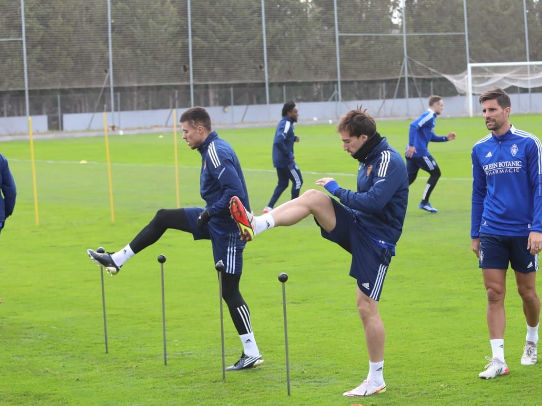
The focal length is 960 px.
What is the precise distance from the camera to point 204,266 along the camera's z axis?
42.6 feet

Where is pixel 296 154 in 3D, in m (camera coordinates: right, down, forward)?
(0.88, -1.64, 32.57)

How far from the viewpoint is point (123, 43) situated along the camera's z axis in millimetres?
57853

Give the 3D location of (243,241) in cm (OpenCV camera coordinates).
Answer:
(-22, 31, 774)

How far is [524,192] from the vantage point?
7.30 meters

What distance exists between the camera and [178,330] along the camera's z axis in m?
9.51

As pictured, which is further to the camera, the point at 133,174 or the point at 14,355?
the point at 133,174

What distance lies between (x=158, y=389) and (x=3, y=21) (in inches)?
1999

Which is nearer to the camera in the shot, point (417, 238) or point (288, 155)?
point (417, 238)

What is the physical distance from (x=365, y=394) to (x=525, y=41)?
63.1 meters

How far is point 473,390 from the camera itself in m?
7.19

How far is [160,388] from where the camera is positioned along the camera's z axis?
24.9 ft

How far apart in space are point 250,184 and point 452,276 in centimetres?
1241

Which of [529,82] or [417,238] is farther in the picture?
[529,82]

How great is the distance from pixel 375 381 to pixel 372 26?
58143 millimetres

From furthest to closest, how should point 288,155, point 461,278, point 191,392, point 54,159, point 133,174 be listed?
point 54,159
point 133,174
point 288,155
point 461,278
point 191,392

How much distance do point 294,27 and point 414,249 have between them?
163 feet

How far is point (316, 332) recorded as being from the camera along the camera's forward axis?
916cm

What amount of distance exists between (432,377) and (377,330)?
34.8 inches

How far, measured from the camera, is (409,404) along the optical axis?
691cm

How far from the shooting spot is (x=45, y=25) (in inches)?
2202

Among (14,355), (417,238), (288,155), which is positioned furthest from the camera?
(288,155)

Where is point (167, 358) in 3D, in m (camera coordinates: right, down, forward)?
(-0.91, 1.37, 8.47)
